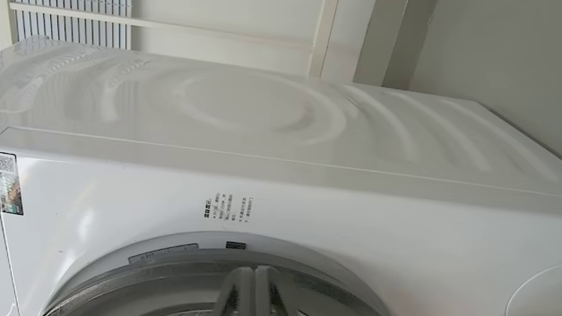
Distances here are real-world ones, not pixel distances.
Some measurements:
Between pixel x=169, y=49 and pixel x=272, y=200, the distance is 1045 millimeters.
From the viewpoint of this photo, pixel x=169, y=49 is 1356 millimeters away.
Pixel x=165, y=31 lies at roughly 1347 millimeters from the camera.
Measured from the camera, the farther of pixel x=272, y=200 and pixel x=81, y=21 is pixel x=81, y=21.
The camera sees pixel x=216, y=276 at a depth of 406 millimeters.
The camera is separated from pixel x=259, y=146 by 488 millimeters.
The distance from the camera to pixel x=64, y=150 is 399 millimeters.
